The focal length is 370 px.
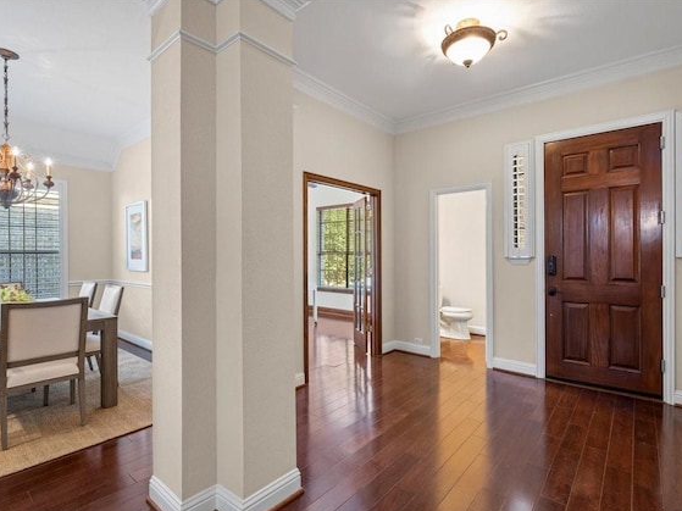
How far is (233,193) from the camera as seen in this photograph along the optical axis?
176 centimetres

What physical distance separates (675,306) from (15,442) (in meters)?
5.04

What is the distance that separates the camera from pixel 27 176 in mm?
4838

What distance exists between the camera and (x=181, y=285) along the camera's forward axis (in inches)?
67.9

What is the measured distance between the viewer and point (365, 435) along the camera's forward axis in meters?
2.58

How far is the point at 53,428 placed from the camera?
2711 mm

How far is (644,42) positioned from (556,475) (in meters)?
3.26

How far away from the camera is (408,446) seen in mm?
2418

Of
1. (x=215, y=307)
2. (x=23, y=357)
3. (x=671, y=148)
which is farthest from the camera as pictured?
(x=671, y=148)

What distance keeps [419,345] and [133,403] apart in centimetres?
312

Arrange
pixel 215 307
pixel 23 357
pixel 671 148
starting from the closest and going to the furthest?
pixel 215 307 → pixel 23 357 → pixel 671 148

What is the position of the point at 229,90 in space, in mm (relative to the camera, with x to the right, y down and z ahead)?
(-530, -787, 1779)

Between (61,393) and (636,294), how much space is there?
521cm

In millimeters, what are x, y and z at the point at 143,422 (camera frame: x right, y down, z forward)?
(-1507, 1276, 2838)

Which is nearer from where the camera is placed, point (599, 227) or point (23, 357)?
point (23, 357)

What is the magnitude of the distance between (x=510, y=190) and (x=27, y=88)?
5.06 metres

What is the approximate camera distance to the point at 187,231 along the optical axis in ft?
5.74

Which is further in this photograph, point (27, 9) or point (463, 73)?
point (463, 73)

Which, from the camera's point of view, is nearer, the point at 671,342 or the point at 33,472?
the point at 33,472

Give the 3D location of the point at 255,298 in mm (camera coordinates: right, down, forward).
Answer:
(-410, 206, 1785)

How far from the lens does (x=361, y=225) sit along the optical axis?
488 cm

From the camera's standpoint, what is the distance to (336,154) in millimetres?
4028

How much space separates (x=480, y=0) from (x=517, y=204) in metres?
2.03
